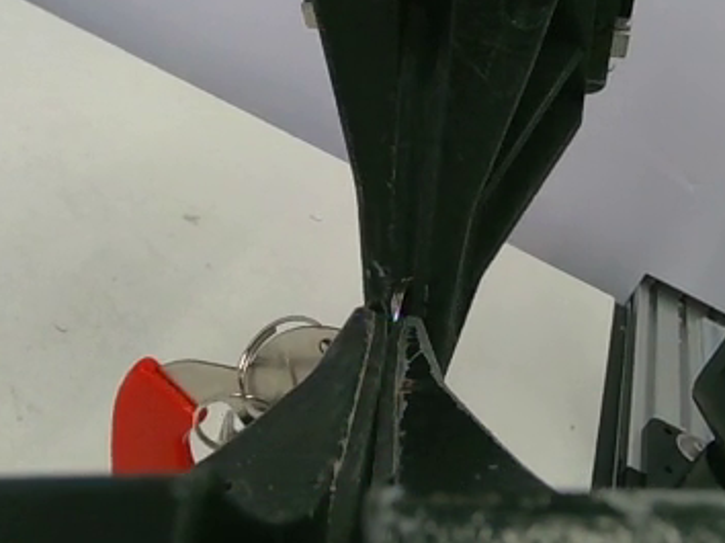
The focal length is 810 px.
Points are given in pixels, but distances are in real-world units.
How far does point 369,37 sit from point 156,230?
433mm

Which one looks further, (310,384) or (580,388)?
(580,388)

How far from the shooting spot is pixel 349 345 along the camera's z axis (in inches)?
4.91

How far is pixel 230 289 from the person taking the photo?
52.8cm

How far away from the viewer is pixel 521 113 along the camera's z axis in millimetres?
159

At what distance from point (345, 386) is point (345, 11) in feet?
0.225

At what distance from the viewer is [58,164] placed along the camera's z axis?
571 mm

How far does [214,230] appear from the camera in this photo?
0.572 m

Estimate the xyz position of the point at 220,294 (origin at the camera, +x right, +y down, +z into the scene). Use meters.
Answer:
(-0.090, 0.014, 0.520)

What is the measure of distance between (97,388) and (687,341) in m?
0.492

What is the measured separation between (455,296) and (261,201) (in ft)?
1.573

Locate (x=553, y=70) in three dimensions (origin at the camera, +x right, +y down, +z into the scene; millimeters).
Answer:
(39, -41, 161)

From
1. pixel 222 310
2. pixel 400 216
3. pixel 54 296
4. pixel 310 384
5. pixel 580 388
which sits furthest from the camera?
pixel 580 388

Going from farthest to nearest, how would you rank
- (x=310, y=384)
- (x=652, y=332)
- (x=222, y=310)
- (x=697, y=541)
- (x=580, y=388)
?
1. (x=652, y=332)
2. (x=580, y=388)
3. (x=222, y=310)
4. (x=310, y=384)
5. (x=697, y=541)

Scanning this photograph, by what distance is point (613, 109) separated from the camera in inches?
26.60

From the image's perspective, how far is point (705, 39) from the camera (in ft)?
2.051

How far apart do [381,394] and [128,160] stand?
0.538 metres

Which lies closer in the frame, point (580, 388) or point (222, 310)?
point (222, 310)

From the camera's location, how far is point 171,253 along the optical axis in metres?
0.538

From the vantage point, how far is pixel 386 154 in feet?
0.484

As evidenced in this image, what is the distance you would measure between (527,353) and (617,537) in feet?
1.862

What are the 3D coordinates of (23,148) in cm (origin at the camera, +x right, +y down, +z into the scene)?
(-23.6, -8.6, 57.2)

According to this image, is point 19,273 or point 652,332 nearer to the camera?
point 19,273
